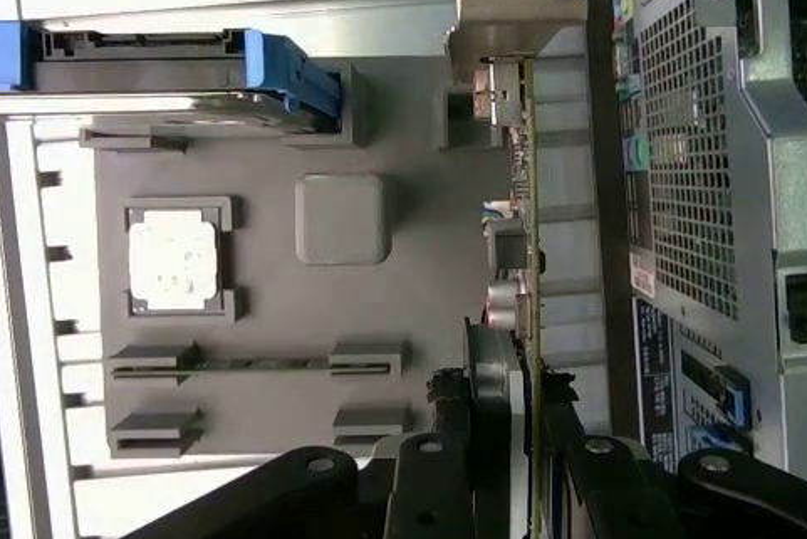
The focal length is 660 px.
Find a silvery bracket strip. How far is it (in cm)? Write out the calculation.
Location: (499, 0)
Endpoints: (457, 9), (585, 6)
Size in pixels = sqrt((585 - 457)^2 + (9 - 6)^2) = 128 px
Real size: about 2.4 cm
Depth = focal length * real size / size in pixels = 660 * 2.4 / 128 = 12.4 cm
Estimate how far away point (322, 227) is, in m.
0.206
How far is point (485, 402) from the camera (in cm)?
13.6
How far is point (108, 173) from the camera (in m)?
0.341
